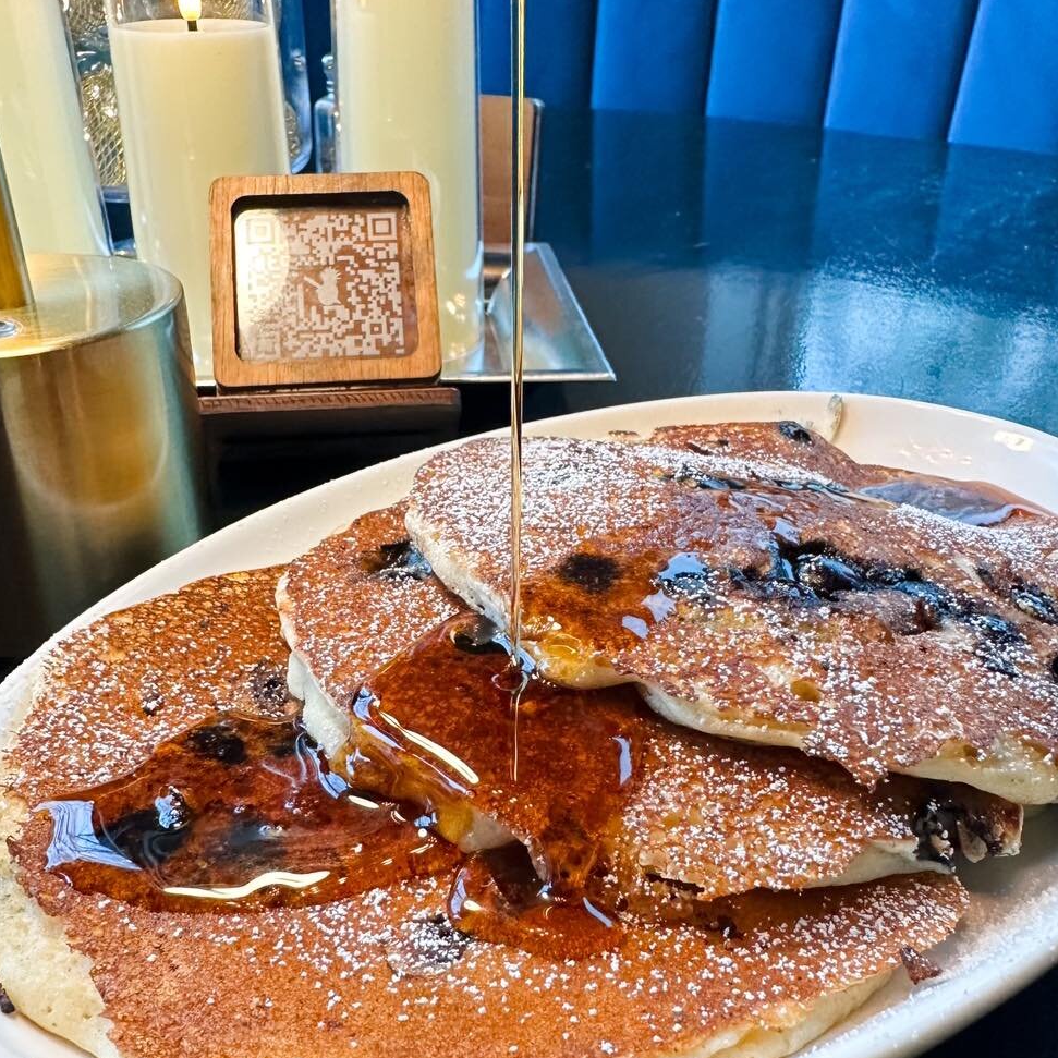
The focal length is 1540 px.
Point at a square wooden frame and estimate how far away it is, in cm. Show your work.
Location: (302, 199)
Edge pixels: (210, 279), (435, 277)
Apparent size = √((435 - 210)² + (279 - 277)²) = 225 px
Actual size ≈ 7.0 cm
Depth = focal length · actual size / apparent size = 1540 · 7.0 / 225 = 47.9 cm
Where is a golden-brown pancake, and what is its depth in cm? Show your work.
Location: (671, 766)
Edge pixels: (283, 619), (1012, 849)
Apparent size = √((1012 - 283)² + (849 - 619)²) = 764 px
Actual size ≈ 16.4 cm
Depth = focal length · actual size / apparent size = 1540 · 16.4 / 764 = 33.1 cm
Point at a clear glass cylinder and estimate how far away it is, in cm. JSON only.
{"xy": [191, 55], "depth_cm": 51.6}
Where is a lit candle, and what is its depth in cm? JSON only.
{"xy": [416, 93], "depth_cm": 54.3}
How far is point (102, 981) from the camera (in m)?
0.30
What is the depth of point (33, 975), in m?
0.30
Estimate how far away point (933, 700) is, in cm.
33.3
